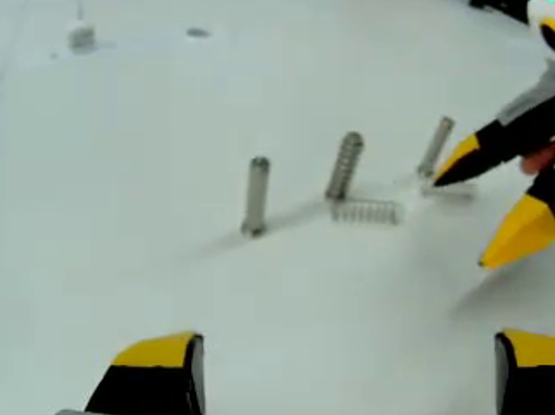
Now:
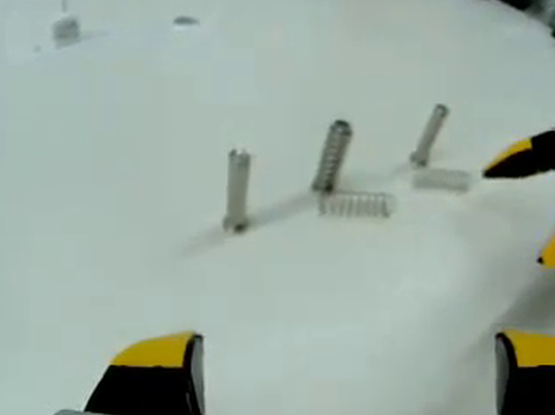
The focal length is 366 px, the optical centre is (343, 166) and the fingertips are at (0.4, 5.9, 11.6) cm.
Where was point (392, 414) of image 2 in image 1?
out of view
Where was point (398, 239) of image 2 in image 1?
[407, 246]
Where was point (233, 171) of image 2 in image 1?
[253, 177]
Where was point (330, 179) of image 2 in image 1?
[342, 188]
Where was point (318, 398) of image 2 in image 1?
[327, 399]
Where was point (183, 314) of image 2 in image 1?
[193, 315]
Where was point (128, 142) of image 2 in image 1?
[145, 149]
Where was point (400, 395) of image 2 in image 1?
[409, 396]
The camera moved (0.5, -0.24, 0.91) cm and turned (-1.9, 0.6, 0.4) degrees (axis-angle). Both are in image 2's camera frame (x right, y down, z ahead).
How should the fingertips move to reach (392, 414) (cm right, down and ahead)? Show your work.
Same point in image 1: out of view, so can't triangulate
Depth by eye ≈ 15.2 cm
Right of the camera ≈ 2.4 cm
Down from the camera ≈ 12.4 cm
Offset = (right, down, depth) - fingertips = (2.4, 12.4, 15.2) - (0.4, 5.9, 11.6) = (2.0, 6.5, 3.6) cm
Between the fingers? no
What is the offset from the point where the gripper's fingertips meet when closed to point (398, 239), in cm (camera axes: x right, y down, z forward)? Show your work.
Same point in image 1: (407, 246)
Lens distortion: small
With the camera's turn undone = (407, 246) rotated by (1.9, -0.6, -0.4) degrees = (403, 233)
Disparity in y = 233 - 239 = -6 px, too small to triangulate
Depth by eye ≈ 24.6 cm
Right of the camera = (x - centre x) · depth / focal length = (398 - 343) · 24.6 / 366 = 3.7 cm
Down from the camera = (y - centre y) · depth / focal length = (239 - 166) · 24.6 / 366 = 4.9 cm
Offset = (right, down, depth) - fingertips = (3.7, 4.9, 24.6) - (0.4, 5.9, 11.6) = (3.3, -1.0, 13.0) cm
Between the fingers? no
